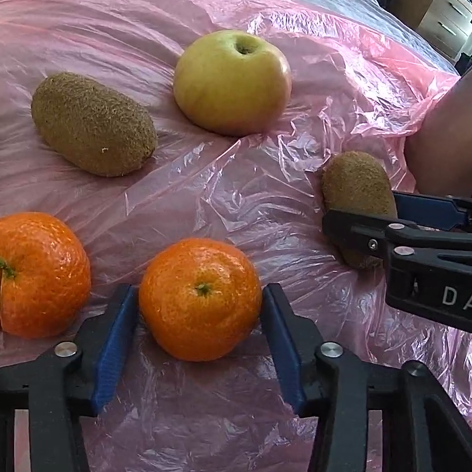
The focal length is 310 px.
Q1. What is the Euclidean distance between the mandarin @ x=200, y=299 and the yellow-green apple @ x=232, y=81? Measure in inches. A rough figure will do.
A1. 5 inches

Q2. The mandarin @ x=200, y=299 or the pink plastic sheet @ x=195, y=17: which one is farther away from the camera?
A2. the pink plastic sheet

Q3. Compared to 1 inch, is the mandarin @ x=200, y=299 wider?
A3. yep

